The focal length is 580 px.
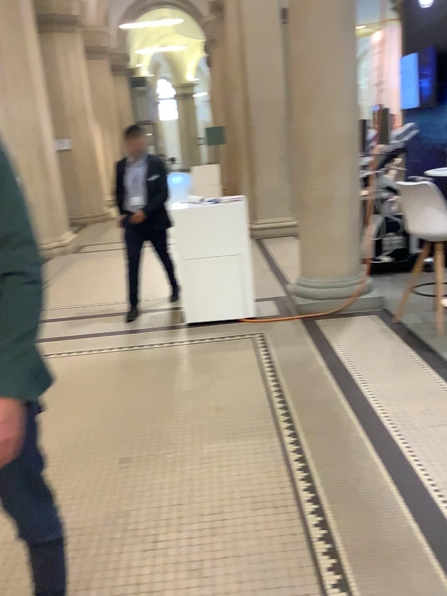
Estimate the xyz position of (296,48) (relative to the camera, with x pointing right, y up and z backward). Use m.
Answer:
(0.56, 1.91, -4.52)

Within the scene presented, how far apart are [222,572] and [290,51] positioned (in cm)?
387

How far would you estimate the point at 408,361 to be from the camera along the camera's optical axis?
3.76 metres

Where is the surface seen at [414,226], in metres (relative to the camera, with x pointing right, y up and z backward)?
(1.34, 0.50, -4.14)

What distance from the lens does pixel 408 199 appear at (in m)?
4.23

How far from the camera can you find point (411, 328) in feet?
14.2

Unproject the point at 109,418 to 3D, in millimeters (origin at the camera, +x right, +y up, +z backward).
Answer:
(-650, -690, -3315)

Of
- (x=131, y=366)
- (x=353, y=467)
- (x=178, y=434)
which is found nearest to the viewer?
(x=353, y=467)

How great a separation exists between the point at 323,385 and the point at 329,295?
1.61 meters

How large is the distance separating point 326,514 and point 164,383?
1.70 meters

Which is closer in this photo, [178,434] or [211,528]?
[211,528]

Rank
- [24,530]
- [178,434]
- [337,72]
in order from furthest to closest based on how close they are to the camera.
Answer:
1. [337,72]
2. [178,434]
3. [24,530]

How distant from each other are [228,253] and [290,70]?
1.51 meters

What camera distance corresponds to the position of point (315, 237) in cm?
487

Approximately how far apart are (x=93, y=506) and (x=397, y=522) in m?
1.26

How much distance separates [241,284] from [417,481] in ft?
8.70

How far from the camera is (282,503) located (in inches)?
94.8

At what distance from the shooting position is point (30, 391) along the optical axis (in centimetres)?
124

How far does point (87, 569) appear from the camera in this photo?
212cm

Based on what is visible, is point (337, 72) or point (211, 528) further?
point (337, 72)

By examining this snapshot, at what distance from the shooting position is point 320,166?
468 centimetres

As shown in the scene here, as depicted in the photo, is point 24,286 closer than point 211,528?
Yes

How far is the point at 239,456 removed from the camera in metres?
2.80
